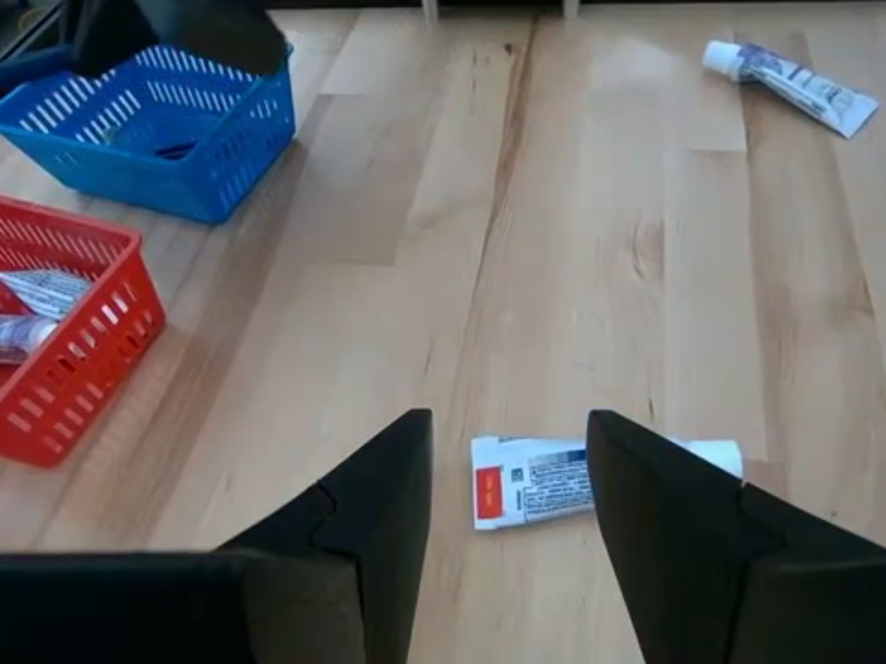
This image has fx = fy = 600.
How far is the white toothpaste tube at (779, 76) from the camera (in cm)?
35.7
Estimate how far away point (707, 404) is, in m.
0.254
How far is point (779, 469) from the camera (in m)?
0.235
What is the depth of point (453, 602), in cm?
22.0
